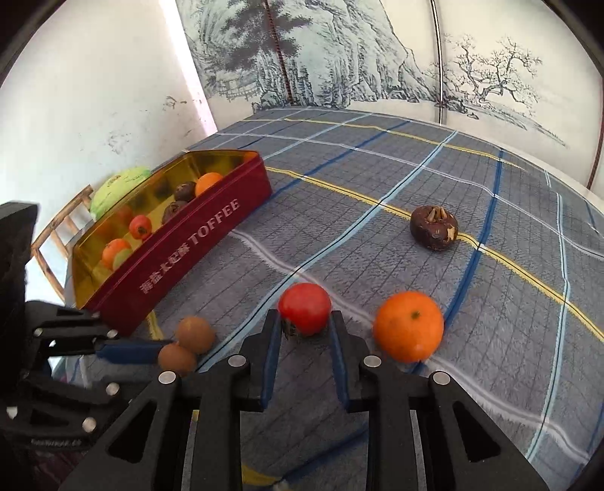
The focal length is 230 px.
- Is the separation between the point at (198, 380) and the camera under 13 centimeters? Yes or no?
- yes
- Say which is nearer to the lens: the orange at (408, 325) or the red fruit at (305, 308).
- The orange is nearer.
- How far does the point at (198, 380) sit from the point at (449, 118)?
- It's about 70.6 centimeters.
- quick check: the dark chestnut-like fruit at (433, 228) or the point at (163, 179) closer to cam?
- The dark chestnut-like fruit at (433, 228) is closer to the camera.
- Find the distance between the point at (204, 170) and the camera.
- The point at (204, 170) sits about 31.7 centimeters away.
- Hey, which is nearer the camera, the point at (296, 168) or the point at (299, 361)?
- The point at (299, 361) is nearer.
- Find the distance between the point at (449, 118) and the camera.
- Roughly 44.8 centimeters from the viewpoint.
- distance from camera to the point at (181, 237)?
- The point at (181, 237) sits about 17.5 centimeters away.
